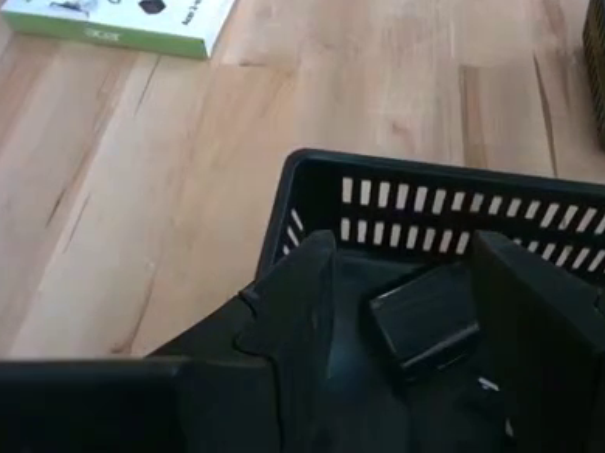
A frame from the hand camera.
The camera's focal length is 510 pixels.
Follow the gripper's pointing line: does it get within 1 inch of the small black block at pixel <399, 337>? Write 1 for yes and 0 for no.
0
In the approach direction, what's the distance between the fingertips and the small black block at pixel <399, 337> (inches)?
1.8 inches
